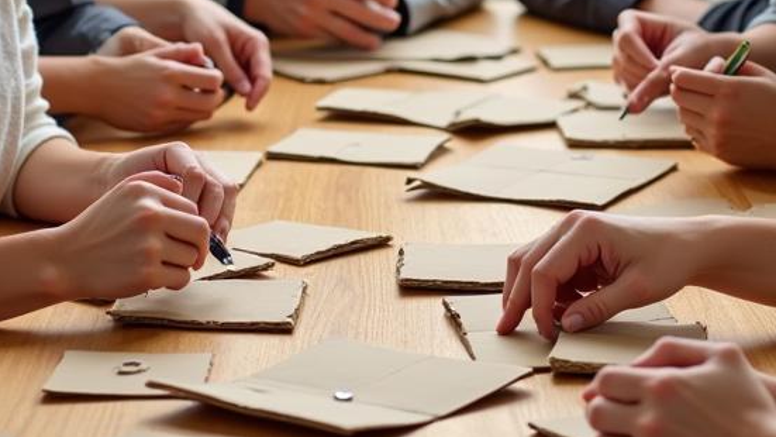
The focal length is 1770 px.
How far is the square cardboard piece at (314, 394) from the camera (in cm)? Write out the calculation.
Edges: (148, 384), (524, 372)
Actual span ≈ 25.8 cm
Span in pixels = √((524 - 148)² + (384 - 372)²) = 376 px
Distance from the camera = focal length · actual span / span in pixels = 1770 · 25.8 / 376 = 121.5 cm
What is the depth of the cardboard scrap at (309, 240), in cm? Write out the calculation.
Edges: (232, 229), (381, 246)
Actual span ≈ 13.4 cm
Span in pixels = √((381 - 232)² + (246 - 229)²) = 150 px
Distance from the camera = focal length · actual span / span in pixels = 1770 · 13.4 / 150 = 158.1 cm
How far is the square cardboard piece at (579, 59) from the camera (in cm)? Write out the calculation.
Edges: (539, 58), (612, 53)
Actual span ≈ 10.2 cm
Span in pixels = √((612 - 539)² + (58 - 53)²) = 73 px
Distance from the camera = focal length · actual span / span in pixels = 1770 · 10.2 / 73 = 247.3 cm
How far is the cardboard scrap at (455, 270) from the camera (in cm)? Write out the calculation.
Edges: (395, 266), (507, 269)
Actual span ≈ 9.4 cm
Span in pixels = √((507 - 395)² + (269 - 266)²) = 112 px
Distance from the camera = focal length · actual span / span in pixels = 1770 · 9.4 / 112 = 148.6 cm
